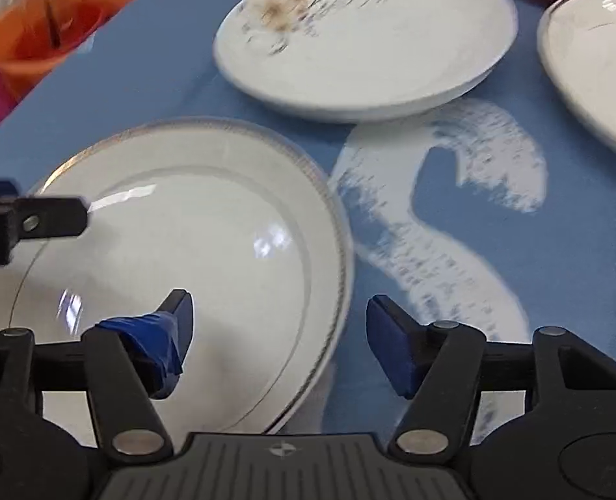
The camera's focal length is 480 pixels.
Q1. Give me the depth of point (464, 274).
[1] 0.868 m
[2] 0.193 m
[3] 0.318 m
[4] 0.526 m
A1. 2

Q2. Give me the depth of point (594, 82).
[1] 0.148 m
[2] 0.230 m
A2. 2

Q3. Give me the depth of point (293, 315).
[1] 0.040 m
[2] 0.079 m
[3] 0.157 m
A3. 3

